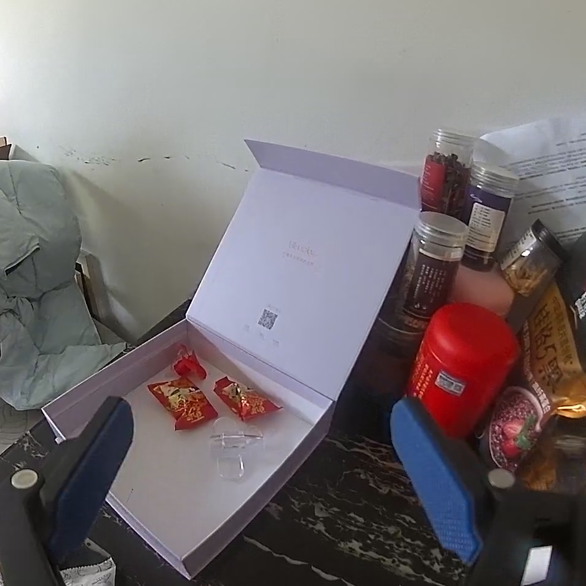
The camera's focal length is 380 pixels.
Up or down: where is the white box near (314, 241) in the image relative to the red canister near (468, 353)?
up
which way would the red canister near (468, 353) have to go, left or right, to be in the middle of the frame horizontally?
left
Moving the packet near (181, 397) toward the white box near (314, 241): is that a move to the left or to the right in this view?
right
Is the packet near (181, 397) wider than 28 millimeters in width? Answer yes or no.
Yes
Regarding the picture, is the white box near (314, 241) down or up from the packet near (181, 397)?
up
